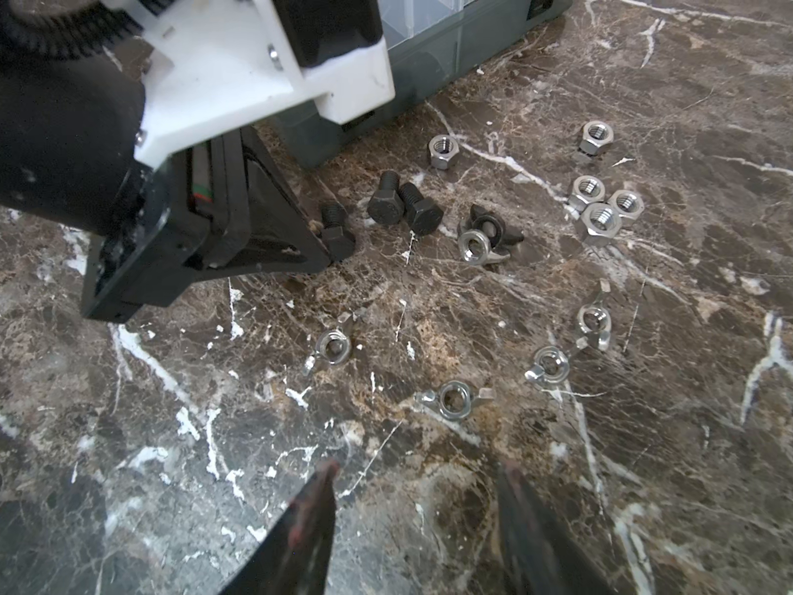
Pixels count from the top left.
Operator: Could you work out how far sideways the hand must move to line up with the stray nut at column 599, row 224?
Robot: right: 12.1 cm
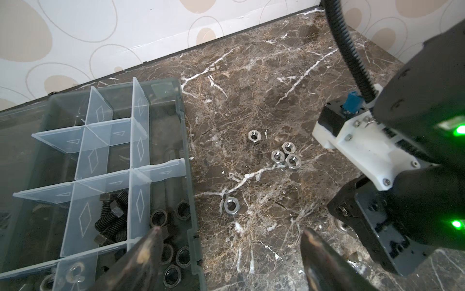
Operator: Could you work out how far sideways the hand must move to line up with the silver nut at column 293, row 160?
Robot: right: 10.3 cm
